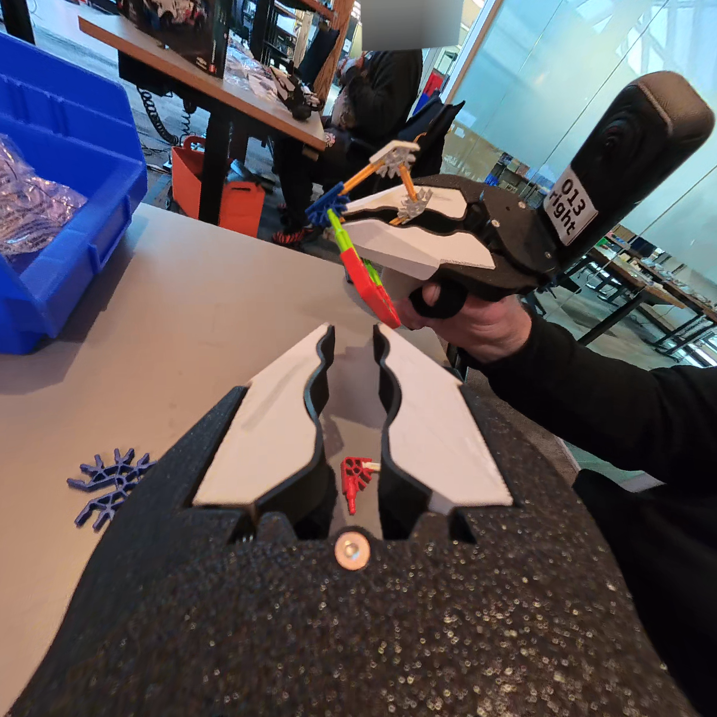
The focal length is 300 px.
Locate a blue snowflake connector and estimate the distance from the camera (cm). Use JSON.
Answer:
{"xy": [116, 480], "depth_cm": 15.0}

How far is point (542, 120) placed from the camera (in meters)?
2.132

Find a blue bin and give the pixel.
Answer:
[58, 232]

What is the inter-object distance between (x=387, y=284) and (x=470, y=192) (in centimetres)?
8.4

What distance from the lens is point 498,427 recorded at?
8.0cm

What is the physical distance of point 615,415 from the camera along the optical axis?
345 mm

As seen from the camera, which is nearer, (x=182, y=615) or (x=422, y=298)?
(x=182, y=615)

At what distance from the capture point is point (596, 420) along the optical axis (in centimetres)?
34.9

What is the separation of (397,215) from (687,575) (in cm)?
39.2

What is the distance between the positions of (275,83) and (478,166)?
2.618 metres

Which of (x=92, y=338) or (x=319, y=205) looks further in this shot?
(x=92, y=338)

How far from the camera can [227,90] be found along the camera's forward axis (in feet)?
3.333

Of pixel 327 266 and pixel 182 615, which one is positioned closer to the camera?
pixel 182 615

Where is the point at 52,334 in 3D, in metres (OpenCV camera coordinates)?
(-0.161, -0.012, 0.158)

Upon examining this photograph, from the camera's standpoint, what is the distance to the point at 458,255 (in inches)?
6.73

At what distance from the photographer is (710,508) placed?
0.301 m

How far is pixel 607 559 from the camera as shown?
54mm

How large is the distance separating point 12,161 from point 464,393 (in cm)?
33.1

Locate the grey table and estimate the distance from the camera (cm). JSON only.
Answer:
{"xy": [194, 291], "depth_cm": 26.6}

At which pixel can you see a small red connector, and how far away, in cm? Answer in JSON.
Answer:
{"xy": [355, 477], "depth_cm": 20.6}

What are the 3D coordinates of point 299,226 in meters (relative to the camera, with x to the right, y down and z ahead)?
(-0.349, -0.784, 1.786)
